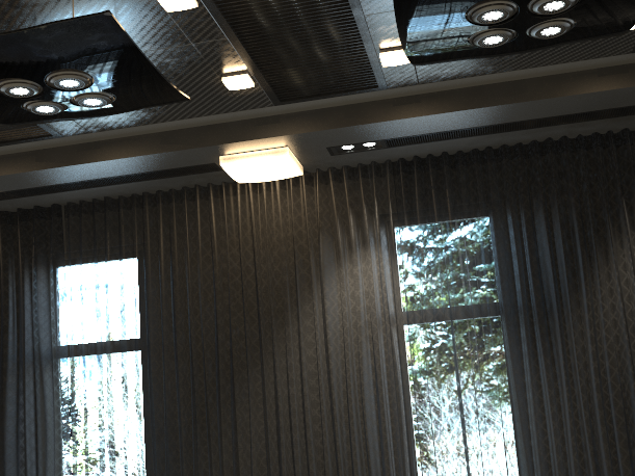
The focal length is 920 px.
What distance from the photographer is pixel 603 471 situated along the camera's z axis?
20.0 feet

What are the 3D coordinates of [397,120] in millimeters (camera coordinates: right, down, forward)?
(525, -774, 6093)

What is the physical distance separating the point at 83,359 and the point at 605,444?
380 cm

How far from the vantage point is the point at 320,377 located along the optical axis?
6553mm

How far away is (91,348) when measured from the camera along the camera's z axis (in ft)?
23.1

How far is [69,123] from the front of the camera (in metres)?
6.09

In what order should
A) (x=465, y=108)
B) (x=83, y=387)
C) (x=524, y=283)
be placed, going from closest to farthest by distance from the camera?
(x=465, y=108) → (x=524, y=283) → (x=83, y=387)

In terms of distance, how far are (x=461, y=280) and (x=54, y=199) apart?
10.6 feet

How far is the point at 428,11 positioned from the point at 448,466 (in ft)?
11.3

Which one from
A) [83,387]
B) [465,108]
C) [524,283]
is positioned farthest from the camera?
[83,387]

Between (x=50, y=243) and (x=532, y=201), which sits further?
(x=50, y=243)

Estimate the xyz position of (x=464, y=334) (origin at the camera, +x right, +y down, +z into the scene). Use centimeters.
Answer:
(101, 67, 640)

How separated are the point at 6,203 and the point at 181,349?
1882 millimetres

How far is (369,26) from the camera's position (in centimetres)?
504

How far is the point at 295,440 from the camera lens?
6.46 m

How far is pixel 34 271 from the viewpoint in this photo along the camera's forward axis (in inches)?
280

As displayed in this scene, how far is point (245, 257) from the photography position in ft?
22.7

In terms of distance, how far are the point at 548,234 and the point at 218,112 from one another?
2.42 metres

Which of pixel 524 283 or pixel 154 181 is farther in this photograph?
pixel 154 181

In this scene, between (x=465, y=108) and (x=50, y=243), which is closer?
(x=465, y=108)

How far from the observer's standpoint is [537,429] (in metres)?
6.19

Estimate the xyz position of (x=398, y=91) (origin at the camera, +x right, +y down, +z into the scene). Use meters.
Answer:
(0.53, -0.95, 6.03)

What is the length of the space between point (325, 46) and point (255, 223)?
6.42 ft
